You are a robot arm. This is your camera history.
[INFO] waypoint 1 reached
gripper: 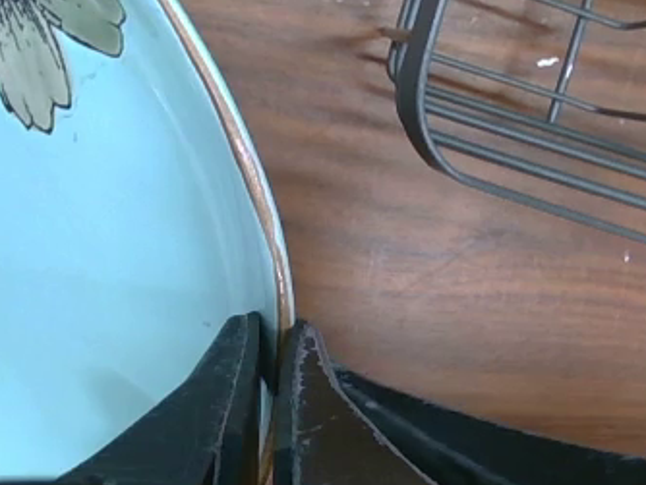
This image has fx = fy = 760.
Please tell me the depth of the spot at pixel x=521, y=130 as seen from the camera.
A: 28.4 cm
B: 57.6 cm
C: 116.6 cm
A: 28.4 cm
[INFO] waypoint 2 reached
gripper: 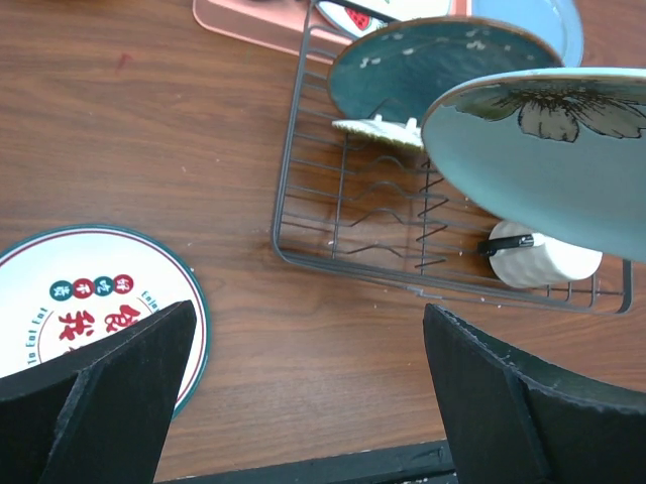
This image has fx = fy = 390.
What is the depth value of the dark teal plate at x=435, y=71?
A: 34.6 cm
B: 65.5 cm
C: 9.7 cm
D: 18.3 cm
A: 34.6 cm
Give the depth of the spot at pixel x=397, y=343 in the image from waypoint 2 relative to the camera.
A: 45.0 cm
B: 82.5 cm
A: 45.0 cm
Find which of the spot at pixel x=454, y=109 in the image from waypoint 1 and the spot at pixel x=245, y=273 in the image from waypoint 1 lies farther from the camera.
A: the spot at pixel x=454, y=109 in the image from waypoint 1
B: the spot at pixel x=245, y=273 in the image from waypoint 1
A: the spot at pixel x=454, y=109 in the image from waypoint 1
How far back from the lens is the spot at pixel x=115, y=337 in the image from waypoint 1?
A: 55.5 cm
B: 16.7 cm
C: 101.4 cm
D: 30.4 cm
B: 16.7 cm
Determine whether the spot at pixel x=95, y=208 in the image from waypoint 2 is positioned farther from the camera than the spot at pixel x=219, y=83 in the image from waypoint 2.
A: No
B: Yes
A: No
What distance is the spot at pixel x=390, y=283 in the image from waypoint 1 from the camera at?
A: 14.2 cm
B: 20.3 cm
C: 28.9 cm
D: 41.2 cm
C: 28.9 cm
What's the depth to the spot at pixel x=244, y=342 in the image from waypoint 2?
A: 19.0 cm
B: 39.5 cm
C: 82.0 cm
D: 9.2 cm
B: 39.5 cm
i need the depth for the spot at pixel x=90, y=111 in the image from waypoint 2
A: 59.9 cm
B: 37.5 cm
B: 37.5 cm
